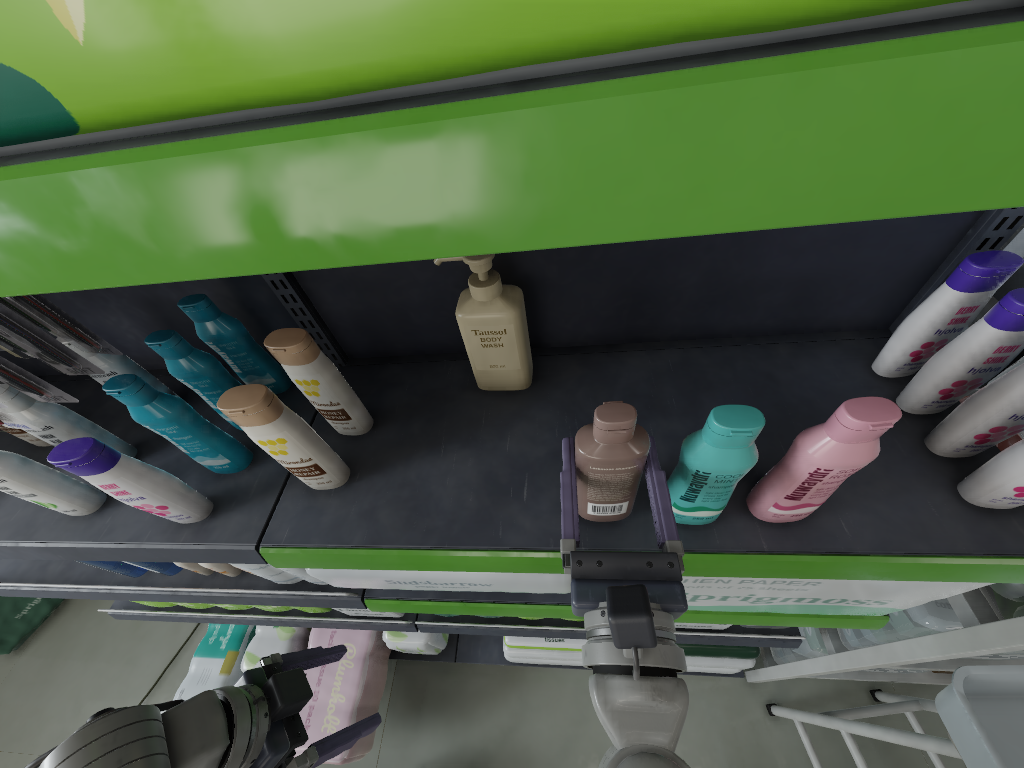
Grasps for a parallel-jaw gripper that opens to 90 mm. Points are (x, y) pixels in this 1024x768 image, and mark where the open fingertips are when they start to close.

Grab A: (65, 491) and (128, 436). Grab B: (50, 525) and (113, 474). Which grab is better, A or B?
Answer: A

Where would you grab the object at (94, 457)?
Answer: [[84, 487], [115, 444]]

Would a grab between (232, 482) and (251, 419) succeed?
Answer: No

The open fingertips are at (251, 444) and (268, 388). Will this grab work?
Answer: Yes

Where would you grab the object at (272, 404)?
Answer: [[241, 445], [280, 388]]

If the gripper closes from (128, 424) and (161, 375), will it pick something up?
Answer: Yes

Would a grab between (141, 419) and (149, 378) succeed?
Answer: Yes

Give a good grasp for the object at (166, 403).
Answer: [[121, 421], [167, 380]]

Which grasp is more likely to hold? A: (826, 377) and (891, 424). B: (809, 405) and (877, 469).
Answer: B

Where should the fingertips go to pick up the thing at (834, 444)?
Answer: [[818, 412], [880, 454]]

